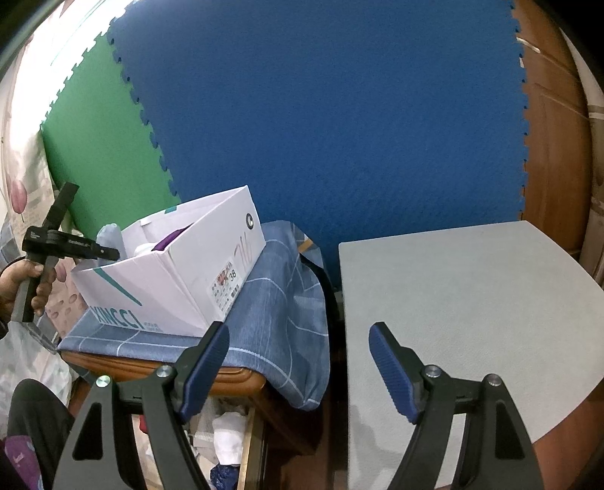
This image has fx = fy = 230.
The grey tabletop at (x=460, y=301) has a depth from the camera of 23 centimeters.
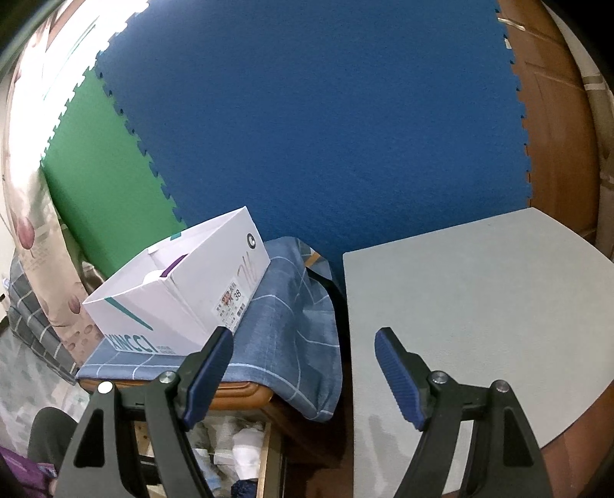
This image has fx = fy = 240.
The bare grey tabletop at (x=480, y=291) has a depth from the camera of 23 centimeters.
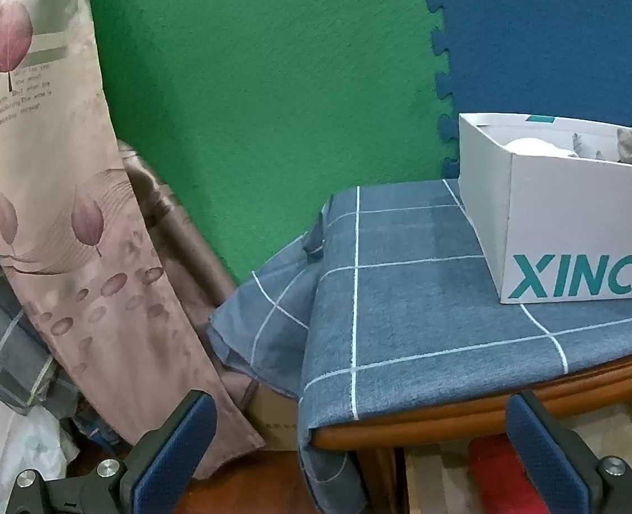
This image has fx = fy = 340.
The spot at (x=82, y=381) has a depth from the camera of 45 centimeters.
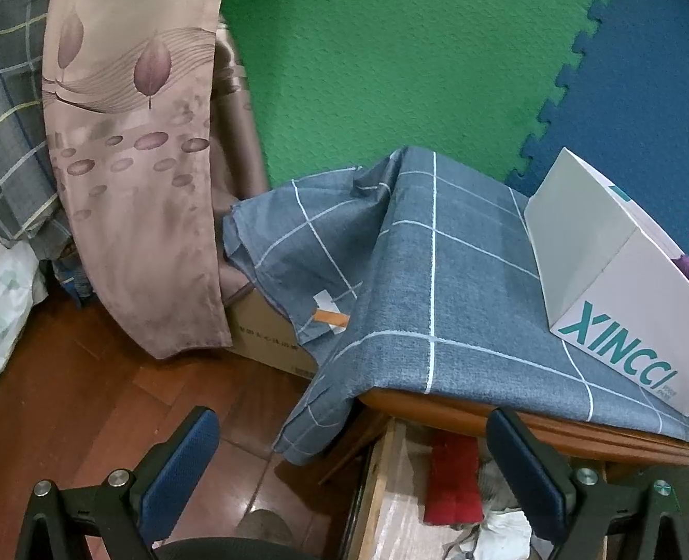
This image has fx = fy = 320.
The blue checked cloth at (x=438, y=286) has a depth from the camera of 22 centimeters.
